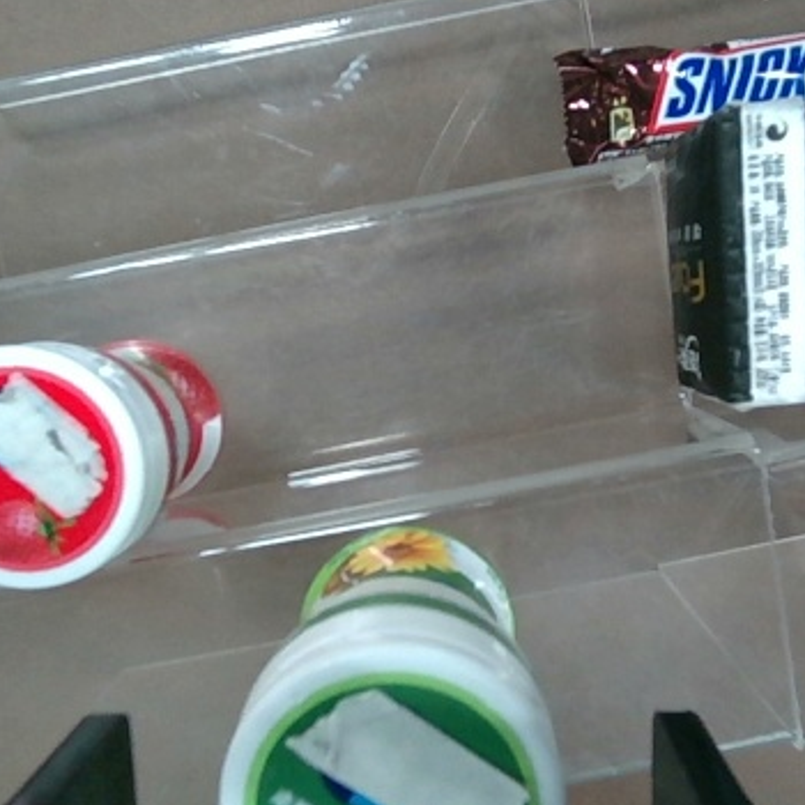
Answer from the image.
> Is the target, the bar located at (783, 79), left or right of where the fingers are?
right
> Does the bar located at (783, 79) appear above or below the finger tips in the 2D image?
above
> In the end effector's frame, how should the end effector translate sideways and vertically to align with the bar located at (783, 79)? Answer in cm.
right by 12.3, up by 15.0
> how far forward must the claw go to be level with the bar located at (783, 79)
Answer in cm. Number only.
17.1
